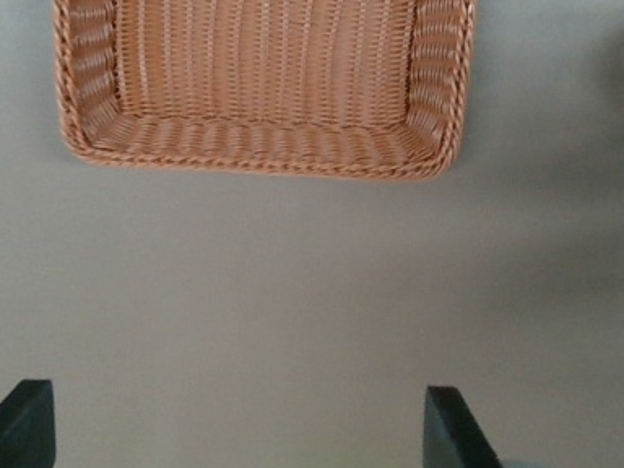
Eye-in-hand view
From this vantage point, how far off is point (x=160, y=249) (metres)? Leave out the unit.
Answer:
0.630
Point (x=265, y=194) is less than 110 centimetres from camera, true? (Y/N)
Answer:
Y
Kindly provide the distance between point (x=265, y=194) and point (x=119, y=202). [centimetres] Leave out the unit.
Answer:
14.4
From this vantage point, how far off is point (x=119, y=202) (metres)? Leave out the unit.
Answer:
0.611
